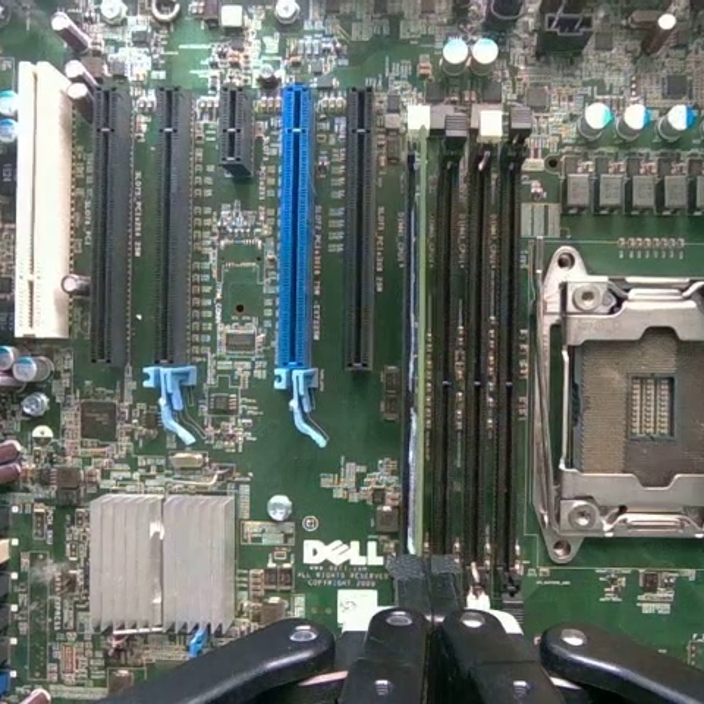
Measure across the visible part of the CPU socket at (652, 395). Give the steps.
True size ≈ 8.4 cm
Edge pixels: (651, 536), (653, 277)
Apparent size = √((653 - 651)² + (536 - 277)²) = 259 px
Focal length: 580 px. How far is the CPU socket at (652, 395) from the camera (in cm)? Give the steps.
Depth = focal length · true size / apparent size = 580 · 8.4 / 259 = 18.8 cm
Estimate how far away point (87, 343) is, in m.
0.194
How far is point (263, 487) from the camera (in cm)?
19.2
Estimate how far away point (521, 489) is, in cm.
18.9
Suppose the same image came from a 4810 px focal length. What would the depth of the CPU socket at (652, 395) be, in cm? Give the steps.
Depth = focal length · true size / apparent size = 4810 · 8.4 / 259 = 156.0 cm
